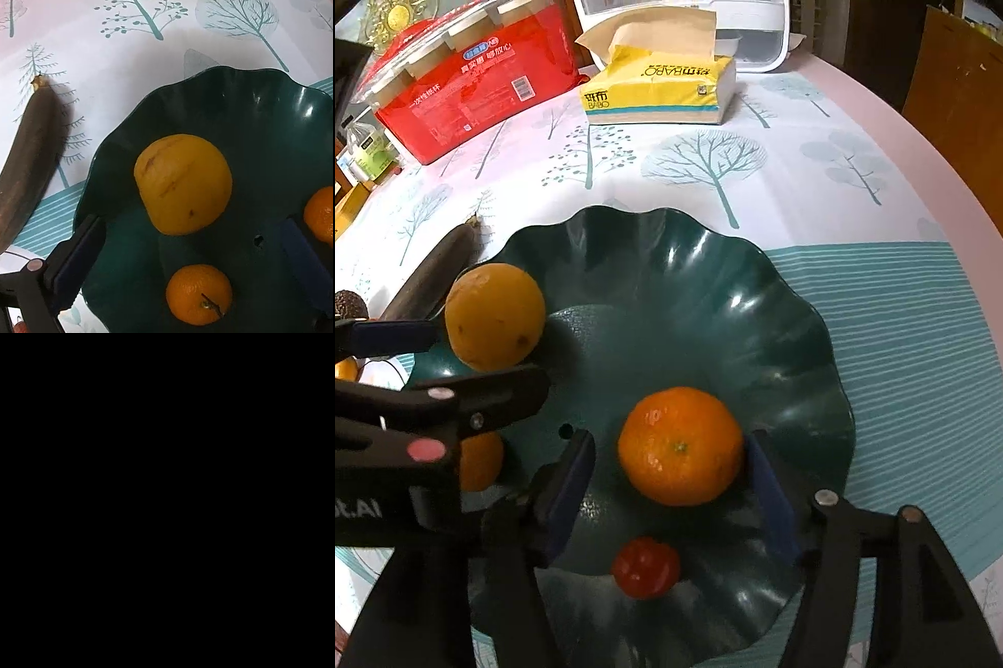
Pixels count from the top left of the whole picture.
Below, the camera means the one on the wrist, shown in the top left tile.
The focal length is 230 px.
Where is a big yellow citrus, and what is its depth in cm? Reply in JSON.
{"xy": [184, 184], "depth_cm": 10.2}
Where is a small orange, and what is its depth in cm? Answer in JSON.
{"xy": [199, 294], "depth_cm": 10.6}
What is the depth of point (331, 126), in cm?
16.0
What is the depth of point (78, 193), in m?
0.146
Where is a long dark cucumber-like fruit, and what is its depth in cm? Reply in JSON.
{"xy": [22, 171], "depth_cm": 11.5}
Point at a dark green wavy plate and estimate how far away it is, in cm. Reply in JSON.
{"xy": [268, 111], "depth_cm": 16.1}
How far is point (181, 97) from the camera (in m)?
0.144
